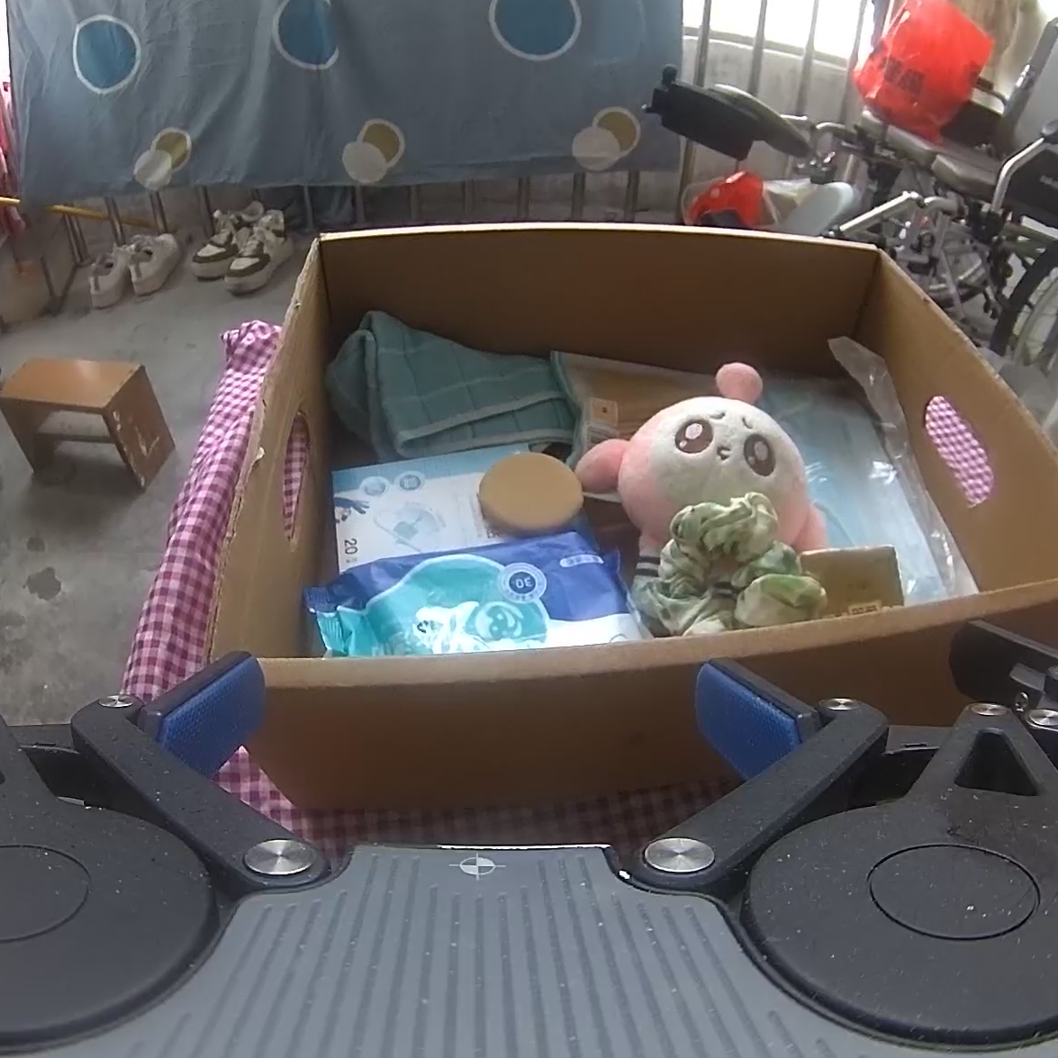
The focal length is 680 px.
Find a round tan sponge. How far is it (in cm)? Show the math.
Pixel: (530, 496)
Edges: (479, 507), (578, 480)
Size in pixels = sqrt((578 - 479)^2 + (507 - 480)^2) = 103 px
Physical size ≈ 5.4 cm
Depth = focal length * physical size / size in pixels = 680 * 5.4 / 103 = 35.7 cm
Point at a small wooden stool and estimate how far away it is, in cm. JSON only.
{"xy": [87, 420], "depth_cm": 101.0}
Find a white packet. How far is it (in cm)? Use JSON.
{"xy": [402, 510], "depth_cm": 34.2}
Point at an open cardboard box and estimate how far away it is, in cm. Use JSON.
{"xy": [628, 719], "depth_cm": 20.3}
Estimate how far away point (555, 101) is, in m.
1.425
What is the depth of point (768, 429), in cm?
30.8
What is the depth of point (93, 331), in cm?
141.9
